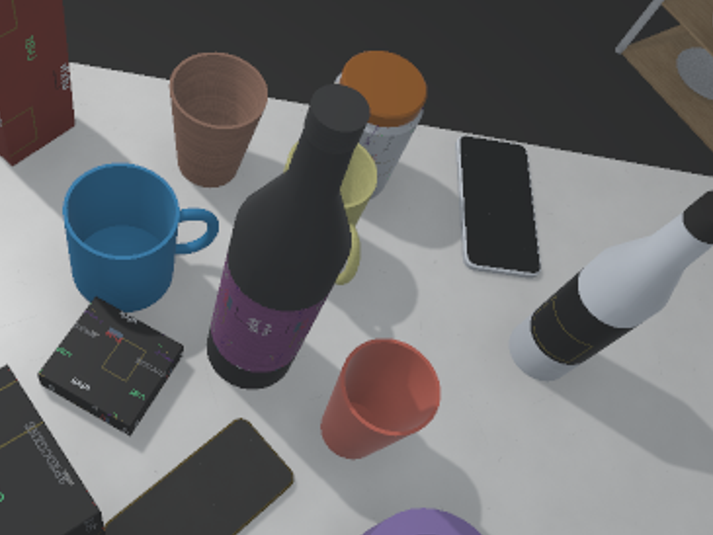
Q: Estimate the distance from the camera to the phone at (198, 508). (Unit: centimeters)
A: The camera is 52.8cm from the phone at (198, 508).
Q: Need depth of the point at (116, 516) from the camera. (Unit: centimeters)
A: 50.8cm or so.
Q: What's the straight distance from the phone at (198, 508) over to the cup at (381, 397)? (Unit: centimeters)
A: That's roughly 17.1cm.
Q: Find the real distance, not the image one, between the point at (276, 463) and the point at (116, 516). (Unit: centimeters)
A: 13.0cm
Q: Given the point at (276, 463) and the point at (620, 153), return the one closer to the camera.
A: The point at (276, 463) is closest.
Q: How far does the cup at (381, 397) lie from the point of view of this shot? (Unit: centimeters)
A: 59.1cm from the camera.
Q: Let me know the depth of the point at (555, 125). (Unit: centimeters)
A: Looks like 186.4cm.
